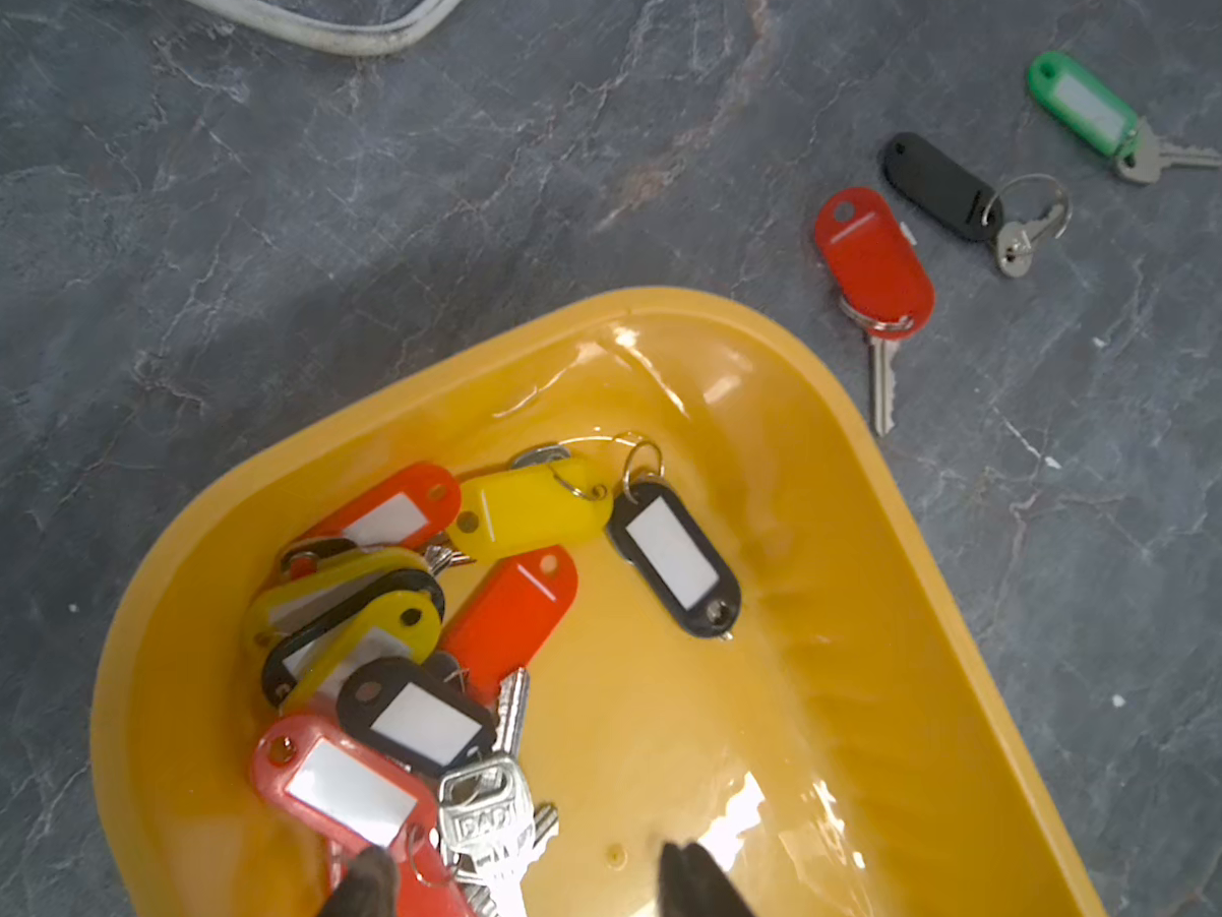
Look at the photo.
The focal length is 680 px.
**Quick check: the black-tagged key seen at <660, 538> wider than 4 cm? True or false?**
false

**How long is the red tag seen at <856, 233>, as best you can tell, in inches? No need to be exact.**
2 in

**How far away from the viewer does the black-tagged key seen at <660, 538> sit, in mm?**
196 mm

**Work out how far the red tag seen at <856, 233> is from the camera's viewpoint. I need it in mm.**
219 mm

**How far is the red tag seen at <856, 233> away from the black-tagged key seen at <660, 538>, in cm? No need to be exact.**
11 cm

